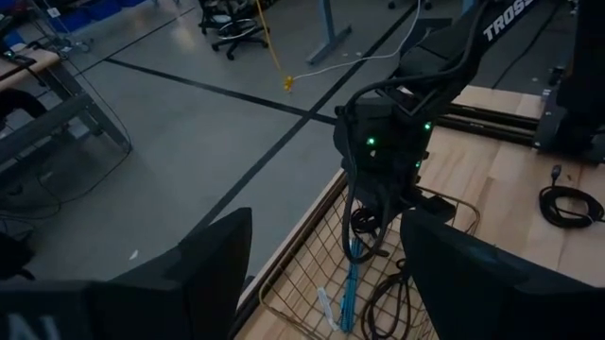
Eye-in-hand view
Which would the camera see as farther away: pixel column 55, row 70 or pixel column 238, row 229? pixel column 55, row 70
Guess how far pixel column 25, row 75 is from the lens. Measure in centimeters. 190 cm
For this image, determine the depth of pixel column 122, row 25. Measure in centimeters. 506 cm
